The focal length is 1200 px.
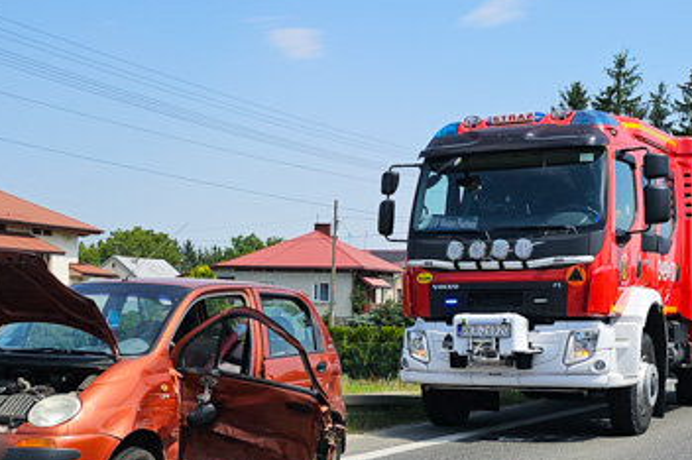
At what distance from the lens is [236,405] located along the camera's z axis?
24.8 feet

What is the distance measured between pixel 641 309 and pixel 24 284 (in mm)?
7506

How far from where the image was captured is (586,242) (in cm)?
1224

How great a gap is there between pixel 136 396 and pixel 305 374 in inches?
78.7

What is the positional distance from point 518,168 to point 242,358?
5.71 m

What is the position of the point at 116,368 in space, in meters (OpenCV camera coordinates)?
(-1.41, 0.85, 7.30)

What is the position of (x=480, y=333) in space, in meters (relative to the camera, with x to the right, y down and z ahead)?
(1.40, 1.08, 12.56)

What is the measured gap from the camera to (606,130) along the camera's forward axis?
1284 centimetres

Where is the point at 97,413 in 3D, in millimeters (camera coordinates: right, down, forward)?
(-1453, 1073, 6910)

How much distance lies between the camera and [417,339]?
13.0 m

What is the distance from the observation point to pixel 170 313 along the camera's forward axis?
8004 mm

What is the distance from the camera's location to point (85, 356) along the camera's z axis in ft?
24.8

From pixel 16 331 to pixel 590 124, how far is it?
7001 millimetres

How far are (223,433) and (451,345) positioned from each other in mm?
5527

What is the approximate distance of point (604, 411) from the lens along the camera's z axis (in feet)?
51.7

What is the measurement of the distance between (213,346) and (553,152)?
5.70 metres

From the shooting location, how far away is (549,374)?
12.3m

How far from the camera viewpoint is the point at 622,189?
1279 cm
